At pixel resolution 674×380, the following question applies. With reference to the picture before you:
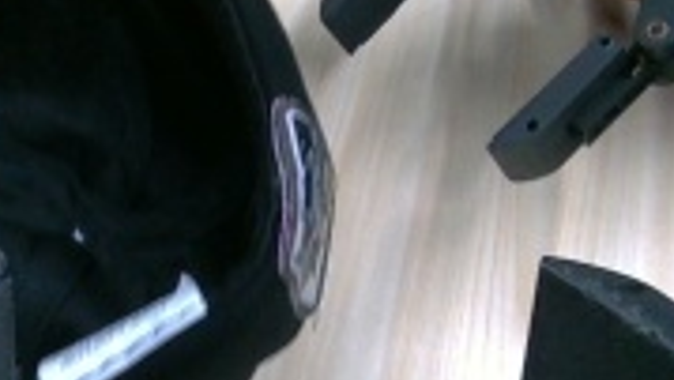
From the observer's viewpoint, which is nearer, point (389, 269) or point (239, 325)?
point (239, 325)

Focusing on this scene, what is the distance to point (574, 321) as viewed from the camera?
0.10 metres

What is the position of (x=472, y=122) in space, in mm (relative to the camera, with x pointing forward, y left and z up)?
(307, -47, 23)

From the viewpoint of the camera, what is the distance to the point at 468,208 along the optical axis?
0.28 m

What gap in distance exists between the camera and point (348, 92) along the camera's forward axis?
1.013 feet

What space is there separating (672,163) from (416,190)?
92 millimetres

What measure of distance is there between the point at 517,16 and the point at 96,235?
19.4 cm

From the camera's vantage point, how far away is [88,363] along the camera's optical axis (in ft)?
0.41

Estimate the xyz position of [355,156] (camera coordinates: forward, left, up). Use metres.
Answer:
(0.289, -0.005, 0.011)

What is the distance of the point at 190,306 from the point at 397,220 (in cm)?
15.2

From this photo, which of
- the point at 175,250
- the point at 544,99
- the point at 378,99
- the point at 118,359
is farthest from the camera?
the point at 378,99

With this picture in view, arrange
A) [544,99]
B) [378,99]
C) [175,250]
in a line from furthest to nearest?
[378,99]
[175,250]
[544,99]

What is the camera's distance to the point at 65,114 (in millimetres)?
270

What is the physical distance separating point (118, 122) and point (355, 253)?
0.293 feet

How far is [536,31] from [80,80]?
0.592 feet

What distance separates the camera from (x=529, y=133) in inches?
8.80

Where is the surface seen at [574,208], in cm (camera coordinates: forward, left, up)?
(28.7, -7.7, -0.7)

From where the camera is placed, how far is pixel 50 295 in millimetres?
228

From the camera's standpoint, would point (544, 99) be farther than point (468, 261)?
No

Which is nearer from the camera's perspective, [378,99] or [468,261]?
[468,261]

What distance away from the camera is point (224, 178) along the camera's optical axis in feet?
0.84

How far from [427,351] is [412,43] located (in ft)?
0.44

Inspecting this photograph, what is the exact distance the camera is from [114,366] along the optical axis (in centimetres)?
12.5
